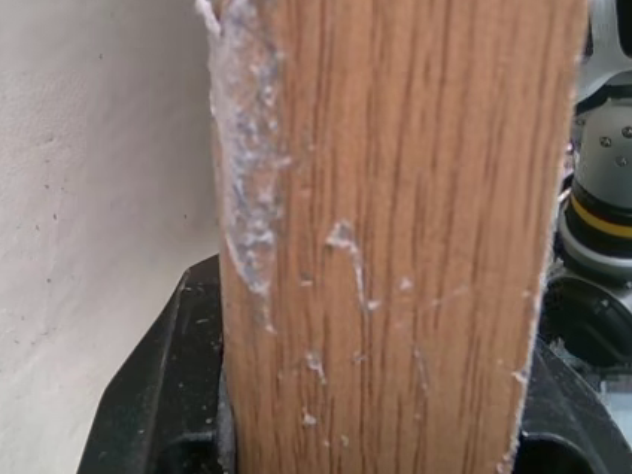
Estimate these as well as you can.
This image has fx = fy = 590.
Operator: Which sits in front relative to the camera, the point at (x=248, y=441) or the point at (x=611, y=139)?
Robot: I'd say the point at (x=248, y=441).
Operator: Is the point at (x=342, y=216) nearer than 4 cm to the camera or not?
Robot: nope
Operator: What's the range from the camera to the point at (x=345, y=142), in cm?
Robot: 5.1 cm or so.
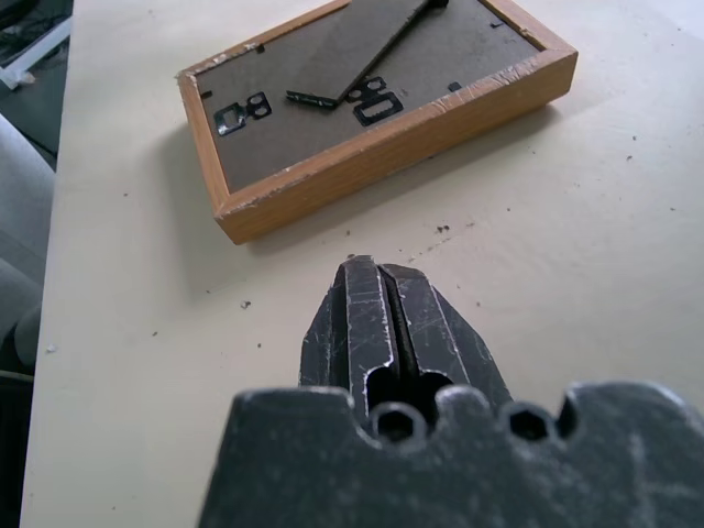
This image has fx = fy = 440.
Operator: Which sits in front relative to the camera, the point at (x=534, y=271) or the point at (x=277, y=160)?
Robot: I'd say the point at (x=534, y=271).
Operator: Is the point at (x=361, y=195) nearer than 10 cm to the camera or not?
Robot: nope
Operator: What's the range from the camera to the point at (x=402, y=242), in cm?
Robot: 16.6 cm or so.
